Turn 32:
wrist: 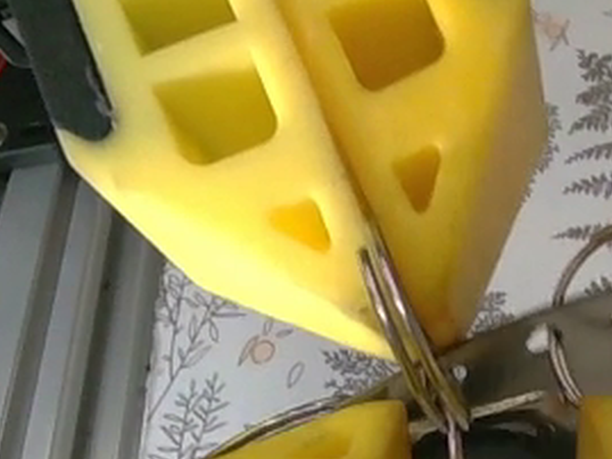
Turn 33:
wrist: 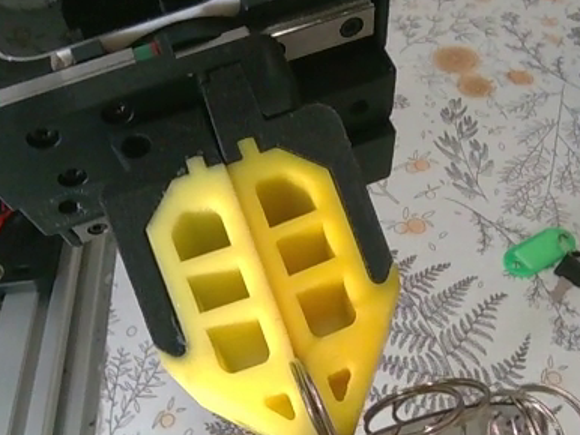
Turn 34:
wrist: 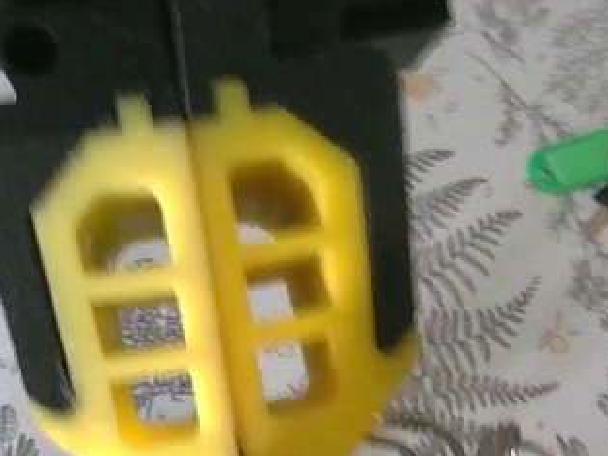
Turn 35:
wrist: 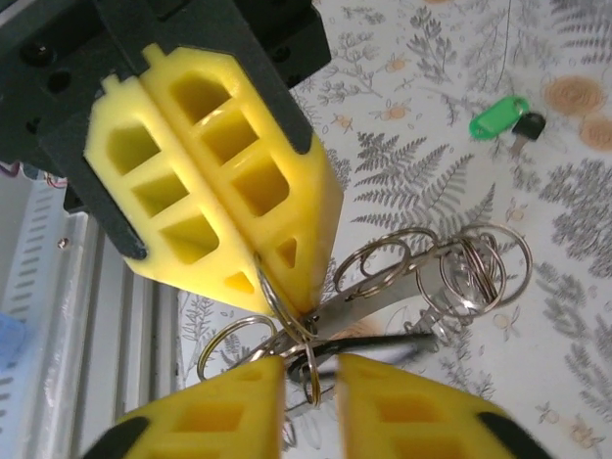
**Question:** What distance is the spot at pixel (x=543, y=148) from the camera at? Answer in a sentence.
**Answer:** The spot at pixel (x=543, y=148) has a depth from the camera of 26.9 cm.

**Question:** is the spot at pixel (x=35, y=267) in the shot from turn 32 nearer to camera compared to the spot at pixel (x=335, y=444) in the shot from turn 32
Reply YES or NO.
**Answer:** NO

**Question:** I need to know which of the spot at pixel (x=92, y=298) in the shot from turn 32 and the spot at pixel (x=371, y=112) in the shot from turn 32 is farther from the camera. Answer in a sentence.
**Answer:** Looking at the spot at pixel (x=92, y=298) in the shot from turn 32 and the spot at pixel (x=371, y=112) in the shot from turn 32, the one further back is the spot at pixel (x=92, y=298) in the shot from turn 32.

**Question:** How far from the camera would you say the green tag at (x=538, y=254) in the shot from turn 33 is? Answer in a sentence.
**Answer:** The range from the camera to the green tag at (x=538, y=254) in the shot from turn 33 is 34.7 cm.

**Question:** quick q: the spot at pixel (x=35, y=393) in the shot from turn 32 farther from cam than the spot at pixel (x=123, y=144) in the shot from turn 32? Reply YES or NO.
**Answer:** YES

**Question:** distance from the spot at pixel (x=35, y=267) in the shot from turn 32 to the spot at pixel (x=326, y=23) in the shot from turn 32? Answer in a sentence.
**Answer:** A string stretched from the spot at pixel (x=35, y=267) in the shot from turn 32 to the spot at pixel (x=326, y=23) in the shot from turn 32 would measure 27.3 cm.

